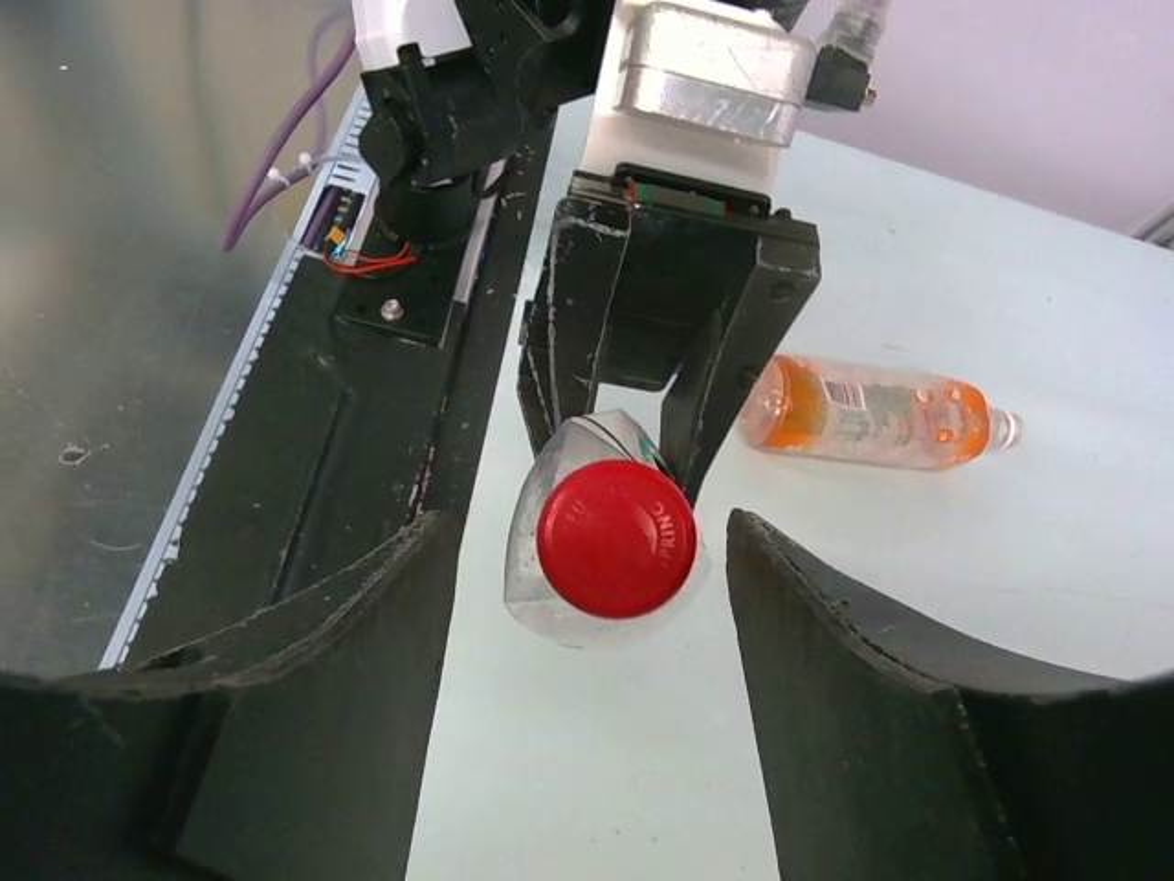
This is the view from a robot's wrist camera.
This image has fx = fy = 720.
- Which side edge, left or right, could the bottle at pixel [809, 408] reach with the shorter sideways trip?
(A) left (B) right
- (B)
- If the bottle at pixel [809, 408] were moved halfway toward the red cap at pixel [617, 531], would it then be right of the red cap at pixel [617, 531] in the camera's view?
(A) yes (B) no
- (A)
